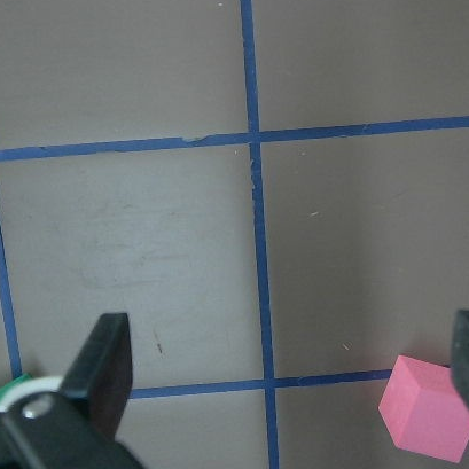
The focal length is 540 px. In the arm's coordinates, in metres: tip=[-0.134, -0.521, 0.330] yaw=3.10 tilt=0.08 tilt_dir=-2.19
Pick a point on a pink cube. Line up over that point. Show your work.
Pink cube: at (428, 417)
Going straight down, the gripper lands at: (258, 184)
Error right in the image ≈ 0.140 m
Error up in the image ≈ -0.196 m
Image right, in the arm's axes = (cos(yaw), sin(yaw)) = (cos(3.10), sin(3.10)) = (-0.999, 0.042)
Image up, in the arm's axes = (-sin(yaw), cos(yaw)) = (-0.042, -0.999)
Move = error right × image right + error up × image up = 0.140 × (-0.999, 0.042) + (-0.196) × (-0.042, -0.999) = (-0.132, 0.202) m
Target = tip + move = (-0.134, -0.521) + (-0.132, 0.202) = (-0.266, -0.319) m
Length of the move = √((-0.132)² + 0.202²) = 0.241 m
Lined up before moving (within 0.02 m)? 0.241 ≥ 0.02, so no
